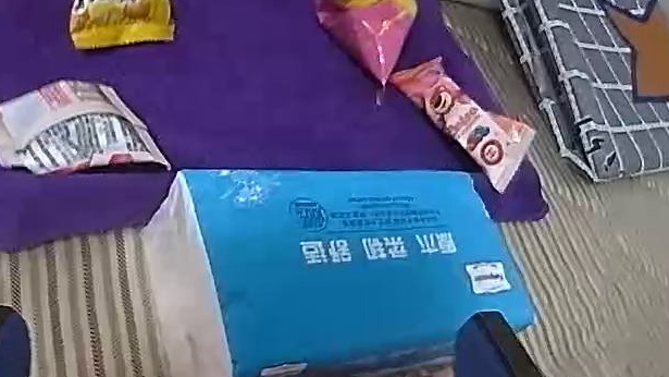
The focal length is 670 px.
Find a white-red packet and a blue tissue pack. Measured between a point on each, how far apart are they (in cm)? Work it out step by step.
White-red packet: pixel (67, 142), depth ~ 27.8 cm
Blue tissue pack: pixel (339, 272), depth ~ 25.1 cm
Difference in the image plane ~ 12.2 cm
Depth difference = 27.8 - 25.1 = 2.7 cm
Distance = sqrt(difference in the image plane**2 + depth difference**2) = sqrt(12.2**2 + 2.7**2) = 12.5 cm
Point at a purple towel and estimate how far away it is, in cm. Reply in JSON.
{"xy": [231, 76], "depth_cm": 38.4}
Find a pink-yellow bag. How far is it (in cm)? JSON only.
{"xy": [367, 0], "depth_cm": 39.7}
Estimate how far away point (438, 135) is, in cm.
41.1
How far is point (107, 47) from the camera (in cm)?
36.1
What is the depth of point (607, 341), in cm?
36.6
